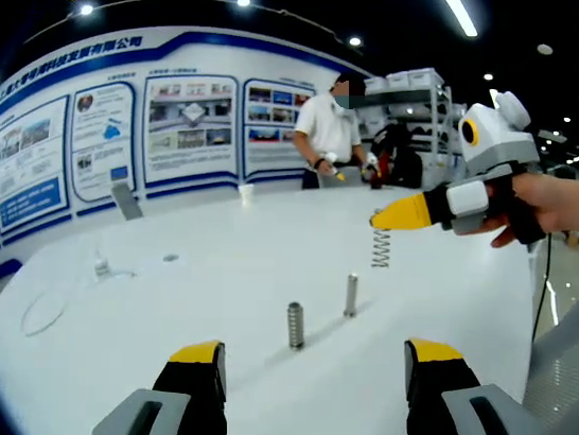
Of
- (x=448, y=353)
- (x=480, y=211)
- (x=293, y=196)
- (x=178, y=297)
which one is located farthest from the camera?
(x=293, y=196)

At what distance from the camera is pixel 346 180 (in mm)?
1586

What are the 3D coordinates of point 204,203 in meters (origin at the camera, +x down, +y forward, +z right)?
(-0.156, 2.164, -0.864)

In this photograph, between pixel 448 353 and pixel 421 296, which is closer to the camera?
pixel 448 353

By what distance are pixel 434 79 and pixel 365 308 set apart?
2.461 meters

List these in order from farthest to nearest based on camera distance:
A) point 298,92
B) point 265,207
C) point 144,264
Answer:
point 298,92
point 265,207
point 144,264

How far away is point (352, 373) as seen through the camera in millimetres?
171

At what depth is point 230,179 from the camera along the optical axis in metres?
2.268

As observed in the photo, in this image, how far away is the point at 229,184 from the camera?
2.273 metres

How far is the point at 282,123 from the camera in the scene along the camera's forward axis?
8.059 ft

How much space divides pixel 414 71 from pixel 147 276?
2.724m

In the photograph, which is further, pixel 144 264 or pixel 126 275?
pixel 144 264

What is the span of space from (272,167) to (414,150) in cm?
162.3

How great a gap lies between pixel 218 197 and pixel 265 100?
118.3 centimetres

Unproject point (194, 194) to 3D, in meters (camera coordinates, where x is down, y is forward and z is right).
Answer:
(-0.237, 2.083, -0.939)

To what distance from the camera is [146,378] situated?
0.154 m

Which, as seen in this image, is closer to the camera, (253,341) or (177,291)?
(253,341)

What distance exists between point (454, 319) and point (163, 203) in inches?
87.98

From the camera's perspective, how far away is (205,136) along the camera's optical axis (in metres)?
2.002

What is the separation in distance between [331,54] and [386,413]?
11.541ft

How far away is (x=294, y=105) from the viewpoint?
8.122 ft

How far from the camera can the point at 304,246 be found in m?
0.496

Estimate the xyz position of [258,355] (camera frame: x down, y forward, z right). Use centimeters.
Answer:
(14.4, 20.3, -3.6)
